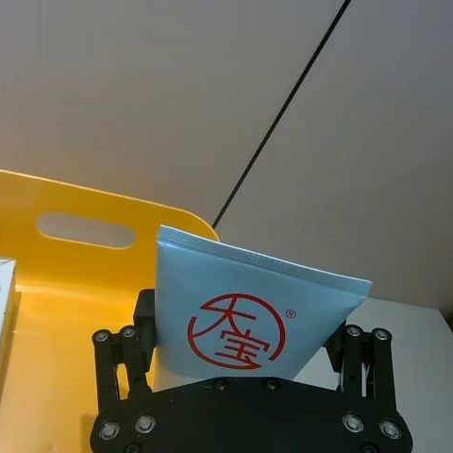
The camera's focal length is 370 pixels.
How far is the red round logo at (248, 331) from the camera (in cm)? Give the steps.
Physical size ≈ 3.8 cm
Edges: (187, 331), (284, 331)
Apparent size = 284 - 187 = 97 px
Distance from the camera = focal length × physical size / apparent size = 370 × 3.8 / 97 = 14.5 cm
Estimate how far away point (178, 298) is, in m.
0.140
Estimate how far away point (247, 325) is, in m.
0.143
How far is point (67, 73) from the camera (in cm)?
26.7
